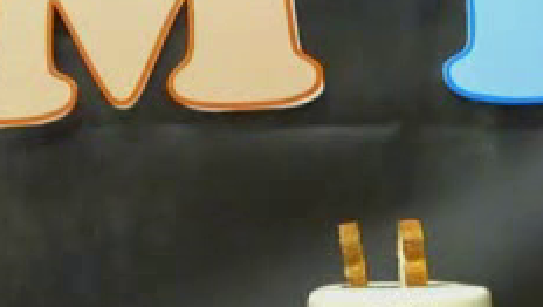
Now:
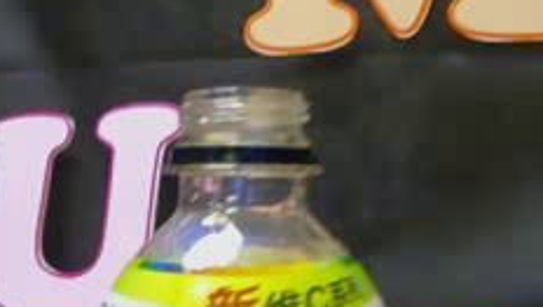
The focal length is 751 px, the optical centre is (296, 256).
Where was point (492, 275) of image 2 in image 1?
out of view
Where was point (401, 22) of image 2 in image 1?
[120, 92]
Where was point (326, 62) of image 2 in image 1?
[44, 134]
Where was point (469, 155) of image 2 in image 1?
[184, 226]
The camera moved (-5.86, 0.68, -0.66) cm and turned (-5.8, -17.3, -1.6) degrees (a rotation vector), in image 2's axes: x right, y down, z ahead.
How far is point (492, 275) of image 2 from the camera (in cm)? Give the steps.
In image 1: out of view, so can't triangulate
Depth by eye ≈ 73.7 cm
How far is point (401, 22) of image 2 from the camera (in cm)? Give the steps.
In image 1: (120, 92)
Lens distortion: too large to triangulate
Depth by eye ≈ 73.3 cm
